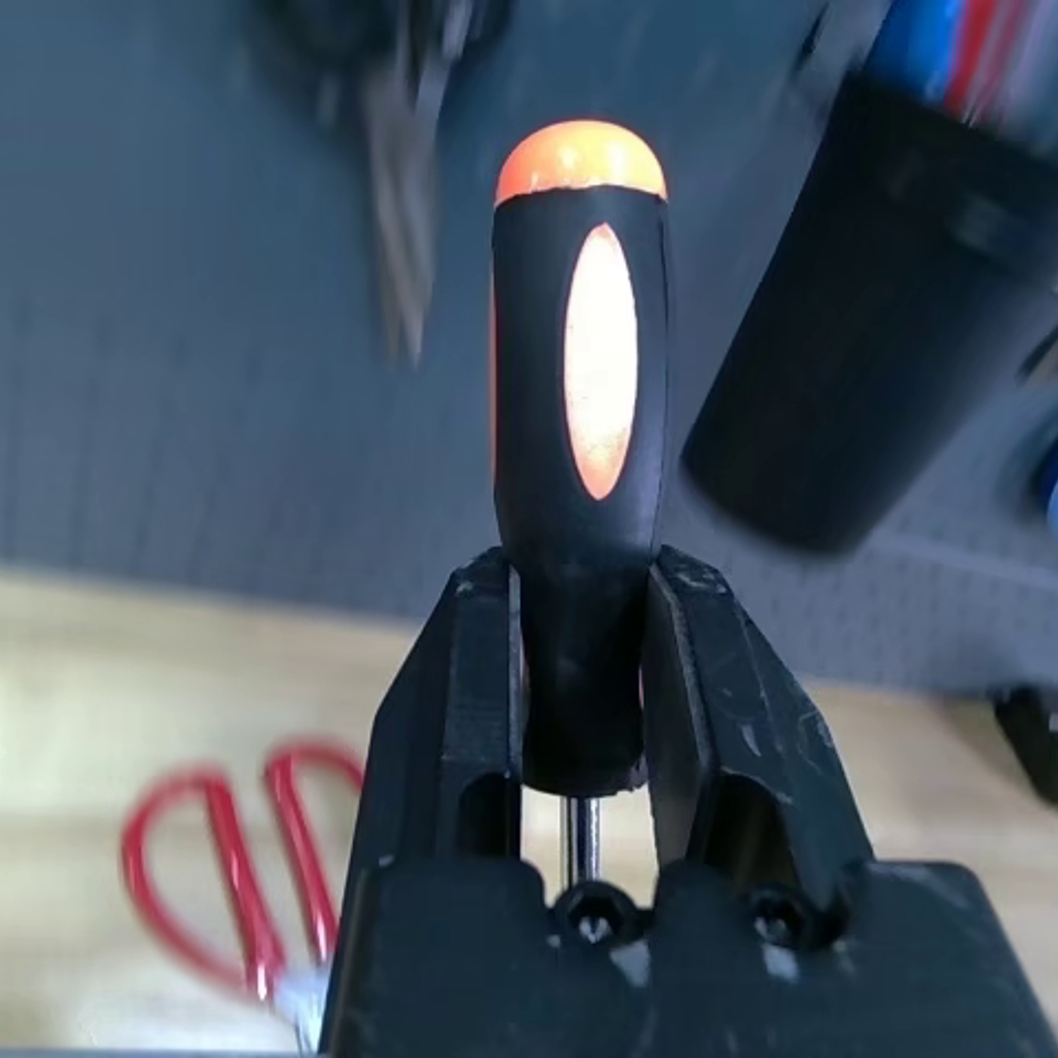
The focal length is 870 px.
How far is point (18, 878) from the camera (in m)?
0.296
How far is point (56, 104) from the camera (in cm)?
23.4
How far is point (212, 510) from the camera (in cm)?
35.5
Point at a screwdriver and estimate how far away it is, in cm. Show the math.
Position in the image: (580, 400)
Edge pixels: (494, 501), (657, 501)
Size in pixels = 657 - 494 = 163 px
Real size ≈ 2.1 cm
Distance = focal length × real size / size in pixels = 870 × 2.1 / 163 = 11.2 cm
